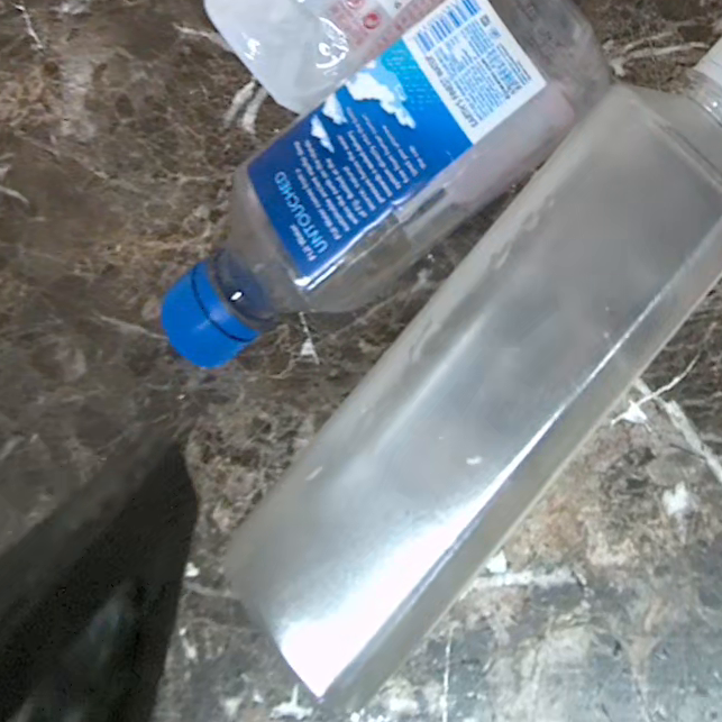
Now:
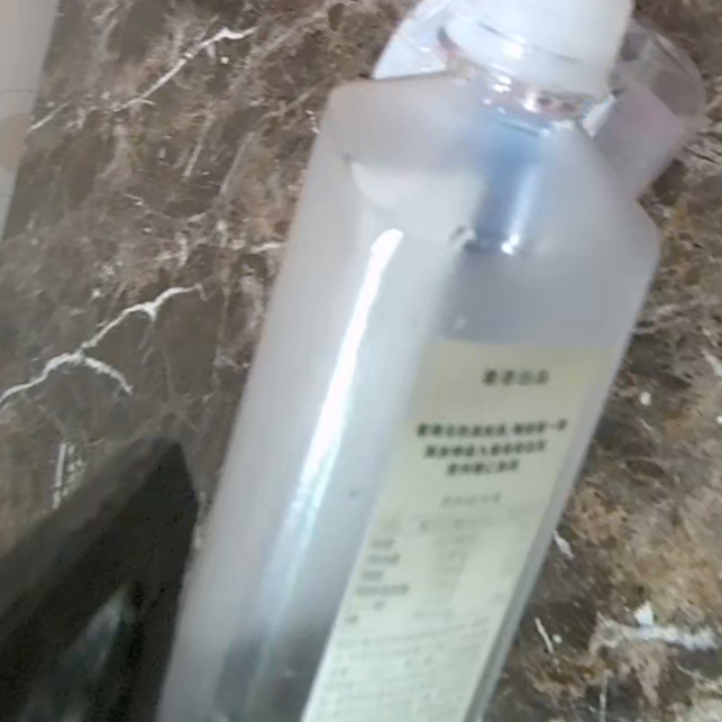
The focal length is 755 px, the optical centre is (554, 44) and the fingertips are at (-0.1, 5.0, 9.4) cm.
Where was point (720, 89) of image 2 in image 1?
[598, 58]
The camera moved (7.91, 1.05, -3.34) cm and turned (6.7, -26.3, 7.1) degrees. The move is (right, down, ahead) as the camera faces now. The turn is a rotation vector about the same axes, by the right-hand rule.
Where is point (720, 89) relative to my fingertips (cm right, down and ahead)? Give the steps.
Same point in image 1: (598, 58)
Lens distortion: small
Corrected for the turn = (598, 58) rotated by (-6.7, 26.3, -7.1) degrees = (993, 127)
Disparity in x = 993 − 720 = 273 px
Pixels from centre = 993 − 554 = 439 px
Depth = (focal length × move right − pixels from centre × move ahead) ÷ disparity = (755 × 7.91 − 439 × (-3.34)) ÷ 273 = (5972.05 − (-1466.26)) ÷ 273 = 7438.31 ÷ 273 = 27.2 cm
Right of the camera = (x − centre x) × depth ÷ focal length = (720 − 554) × 27.2 ÷ 755 = 6.0 cm
Down from the camera = (y − centre y) × depth ÷ focal length = (89 − 44) × 27.2 ÷ 755 = 1.6 cm
From the fingertips = (right, down, depth) − fingertips = (6.0, 1.6, 27.2) − (-0.1, 5.0, 9.4) = (6.1, -3.4, 17.8) cm
Would the fingertips close on that exact spot? no
